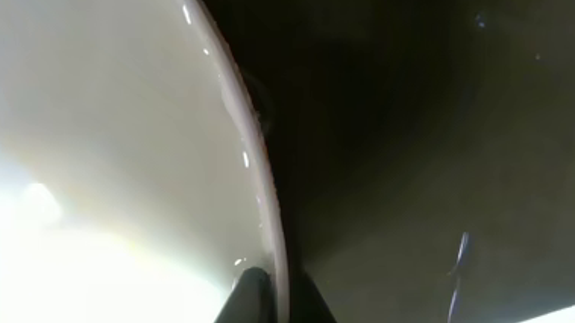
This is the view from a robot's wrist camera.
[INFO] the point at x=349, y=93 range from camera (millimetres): 86
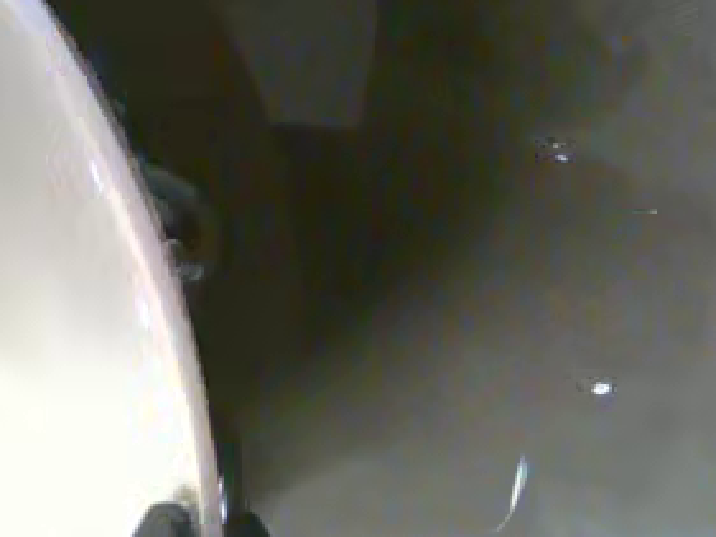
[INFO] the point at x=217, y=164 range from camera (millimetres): 88
